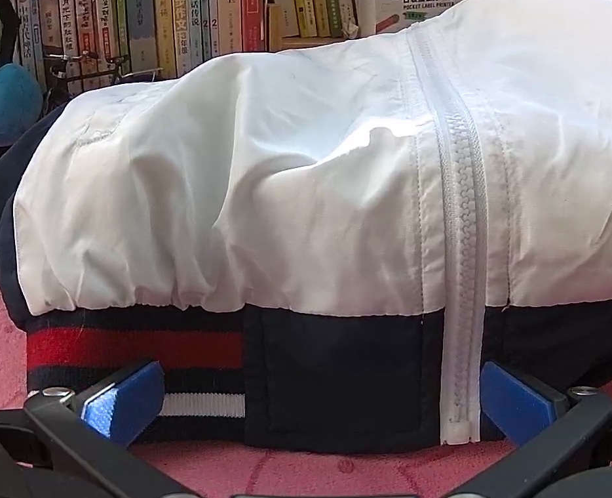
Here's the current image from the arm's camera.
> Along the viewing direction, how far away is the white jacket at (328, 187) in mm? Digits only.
146
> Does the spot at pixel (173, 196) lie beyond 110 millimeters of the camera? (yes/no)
yes
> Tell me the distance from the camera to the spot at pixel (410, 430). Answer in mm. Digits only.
156
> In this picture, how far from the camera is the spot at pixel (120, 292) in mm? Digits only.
146
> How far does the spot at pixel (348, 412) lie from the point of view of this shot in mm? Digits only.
156
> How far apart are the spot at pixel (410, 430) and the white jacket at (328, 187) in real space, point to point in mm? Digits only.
85
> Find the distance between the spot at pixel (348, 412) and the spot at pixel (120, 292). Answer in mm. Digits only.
83
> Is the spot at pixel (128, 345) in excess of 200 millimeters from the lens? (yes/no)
no
